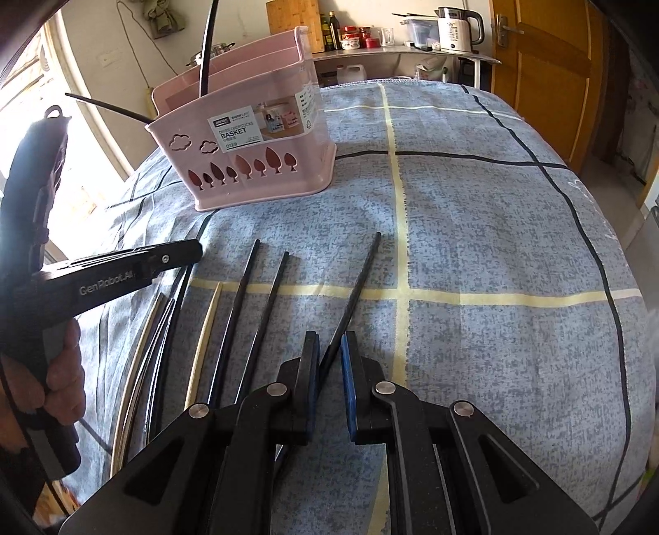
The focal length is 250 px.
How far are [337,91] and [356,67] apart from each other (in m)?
1.04

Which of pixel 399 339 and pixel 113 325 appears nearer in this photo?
pixel 399 339

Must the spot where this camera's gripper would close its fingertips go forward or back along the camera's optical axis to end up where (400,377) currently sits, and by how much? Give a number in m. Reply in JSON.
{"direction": "back", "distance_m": 0.019}

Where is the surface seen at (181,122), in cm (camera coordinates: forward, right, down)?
(15.0, -11.8, -12.4)

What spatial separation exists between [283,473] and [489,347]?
12.0cm

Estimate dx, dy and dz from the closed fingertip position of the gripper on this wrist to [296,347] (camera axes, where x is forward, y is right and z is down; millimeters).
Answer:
(1, -18, 1)

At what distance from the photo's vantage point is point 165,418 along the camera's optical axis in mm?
117

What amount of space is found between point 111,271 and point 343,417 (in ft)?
0.41

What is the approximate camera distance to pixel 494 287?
12.3cm

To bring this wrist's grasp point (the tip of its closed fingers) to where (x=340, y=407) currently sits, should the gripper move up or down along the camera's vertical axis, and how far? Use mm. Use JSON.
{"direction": "down", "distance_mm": 25}

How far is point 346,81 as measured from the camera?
1.10 meters

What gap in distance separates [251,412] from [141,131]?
1647 millimetres

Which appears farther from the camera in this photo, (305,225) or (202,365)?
(305,225)

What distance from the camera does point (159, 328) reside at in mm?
156

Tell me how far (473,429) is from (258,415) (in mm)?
64

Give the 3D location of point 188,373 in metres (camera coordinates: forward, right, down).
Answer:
(0.133, -0.088, 0.061)

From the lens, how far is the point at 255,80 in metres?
0.13

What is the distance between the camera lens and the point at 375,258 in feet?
0.50

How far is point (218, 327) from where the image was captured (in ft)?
0.49

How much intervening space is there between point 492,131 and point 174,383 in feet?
1.31

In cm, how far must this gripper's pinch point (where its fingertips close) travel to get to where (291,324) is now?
2.6

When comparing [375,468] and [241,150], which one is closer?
[375,468]

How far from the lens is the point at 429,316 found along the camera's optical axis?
124mm

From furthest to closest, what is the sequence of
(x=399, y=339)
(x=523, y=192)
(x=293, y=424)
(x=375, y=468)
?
(x=523, y=192) → (x=399, y=339) → (x=375, y=468) → (x=293, y=424)

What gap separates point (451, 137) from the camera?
0.22m

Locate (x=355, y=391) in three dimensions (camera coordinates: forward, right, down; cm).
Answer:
(7.7, 0.9, 3.8)

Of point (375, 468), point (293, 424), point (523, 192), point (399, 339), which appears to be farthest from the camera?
point (523, 192)
